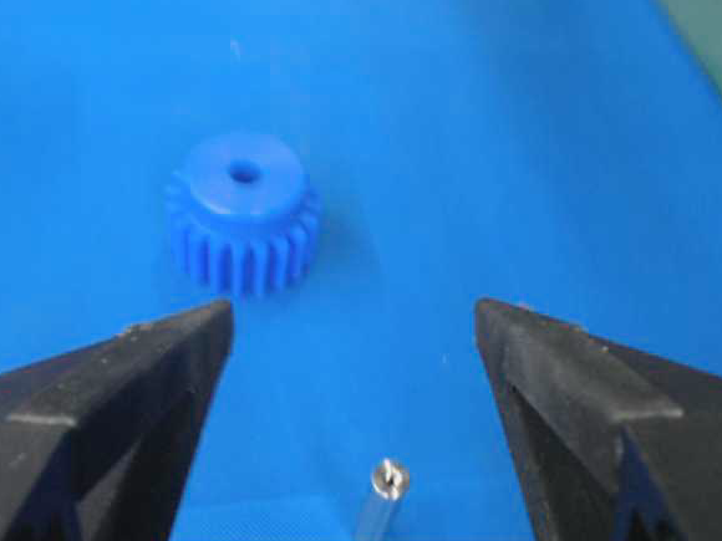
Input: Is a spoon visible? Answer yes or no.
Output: no
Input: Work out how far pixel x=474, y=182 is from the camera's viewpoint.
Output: roughly 40.3 centimeters
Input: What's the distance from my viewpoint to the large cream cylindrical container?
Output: not visible
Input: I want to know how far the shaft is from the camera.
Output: roughly 24.0 centimeters
